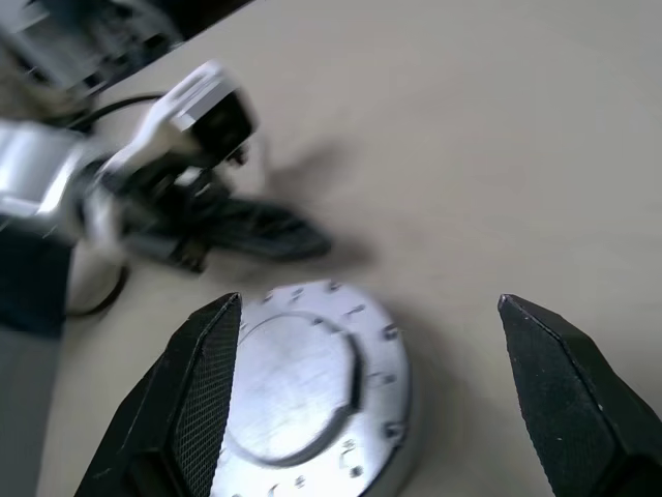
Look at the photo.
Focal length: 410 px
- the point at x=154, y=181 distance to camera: 204 millimeters
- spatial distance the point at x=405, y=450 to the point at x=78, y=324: 253 millimeters
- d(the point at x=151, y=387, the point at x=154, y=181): 158 millimeters
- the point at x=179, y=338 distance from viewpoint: 78 millimeters
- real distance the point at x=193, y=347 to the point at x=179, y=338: 4 millimeters
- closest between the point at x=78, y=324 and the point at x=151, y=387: the point at x=151, y=387
